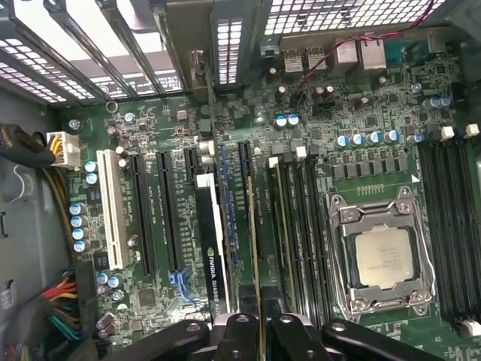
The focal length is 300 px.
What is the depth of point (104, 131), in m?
0.23
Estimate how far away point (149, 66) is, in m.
0.18
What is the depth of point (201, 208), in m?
0.16
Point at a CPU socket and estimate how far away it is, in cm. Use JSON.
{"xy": [383, 268], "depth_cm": 22.7}
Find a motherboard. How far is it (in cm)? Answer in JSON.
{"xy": [259, 199], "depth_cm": 23.0}
